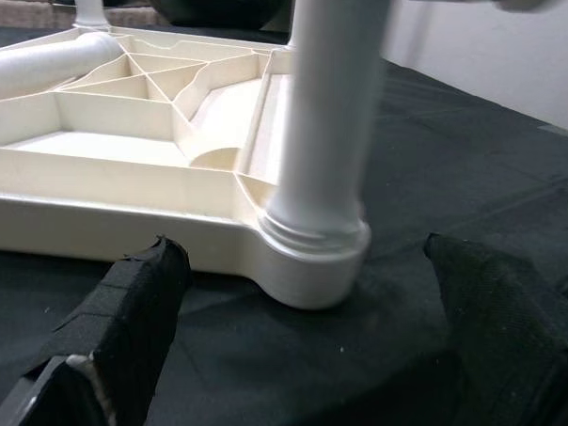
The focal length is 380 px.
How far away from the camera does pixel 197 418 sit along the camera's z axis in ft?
0.436

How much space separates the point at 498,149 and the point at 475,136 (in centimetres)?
3.4

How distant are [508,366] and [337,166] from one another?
99mm

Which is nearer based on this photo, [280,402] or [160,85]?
[280,402]

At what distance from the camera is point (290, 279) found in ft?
0.567

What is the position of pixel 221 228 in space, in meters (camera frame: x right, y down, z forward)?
(-0.029, 0.007, 0.178)

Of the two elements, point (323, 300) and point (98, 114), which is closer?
point (323, 300)

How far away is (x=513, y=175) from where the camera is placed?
13.42 inches

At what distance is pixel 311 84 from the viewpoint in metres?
0.140

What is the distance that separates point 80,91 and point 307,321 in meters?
0.262

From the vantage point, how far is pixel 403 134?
0.399m

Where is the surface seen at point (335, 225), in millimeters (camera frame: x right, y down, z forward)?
(23, 6, 169)

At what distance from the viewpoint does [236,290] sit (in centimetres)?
18.2

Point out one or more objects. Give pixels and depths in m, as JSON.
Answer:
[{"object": "socket", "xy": [309, 264], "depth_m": 0.169}]

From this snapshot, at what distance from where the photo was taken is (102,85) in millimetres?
318

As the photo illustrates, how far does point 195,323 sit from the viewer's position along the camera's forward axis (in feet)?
0.545

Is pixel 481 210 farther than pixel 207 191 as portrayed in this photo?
Yes

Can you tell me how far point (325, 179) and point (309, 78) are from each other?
0.040 meters
